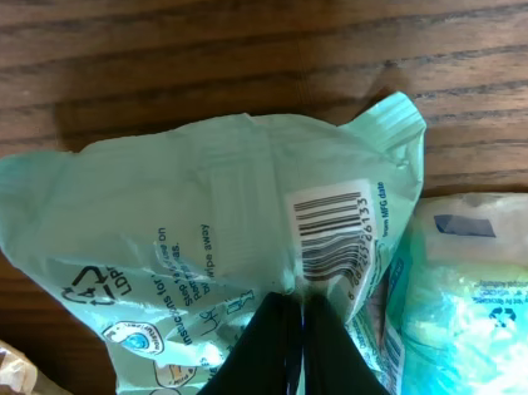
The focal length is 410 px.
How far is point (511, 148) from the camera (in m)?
0.090
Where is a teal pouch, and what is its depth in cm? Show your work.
Position in the image: (230, 208)
Edge pixels: (39, 284), (408, 216)
Span in the image = sqrt((408 - 39)^2 + (284 - 216)^2) = 375 px
Actual span: about 7.6 cm
Depth = focal length * actual span / span in the image = 410 * 7.6 / 375 = 8.3 cm
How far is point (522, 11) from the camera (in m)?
0.076
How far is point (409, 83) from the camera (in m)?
0.083
